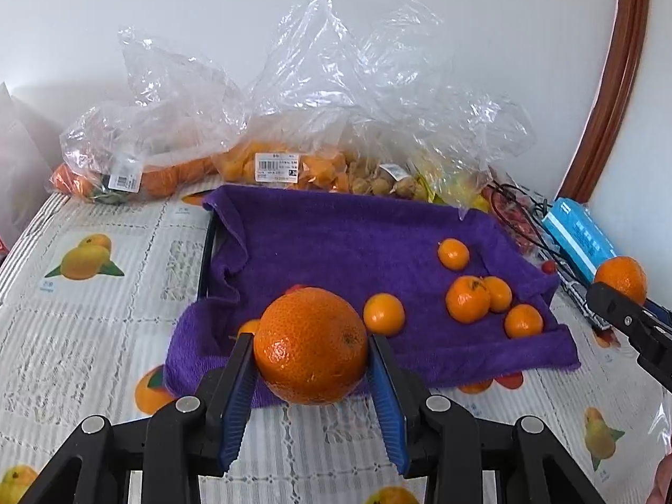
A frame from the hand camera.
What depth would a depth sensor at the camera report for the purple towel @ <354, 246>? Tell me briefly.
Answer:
The depth of the purple towel @ <354, 246> is 33.7 cm.
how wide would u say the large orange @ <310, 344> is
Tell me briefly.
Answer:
The true width of the large orange @ <310, 344> is 3.8 cm.
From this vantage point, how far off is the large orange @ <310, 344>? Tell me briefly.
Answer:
The depth of the large orange @ <310, 344> is 9.9 cm.
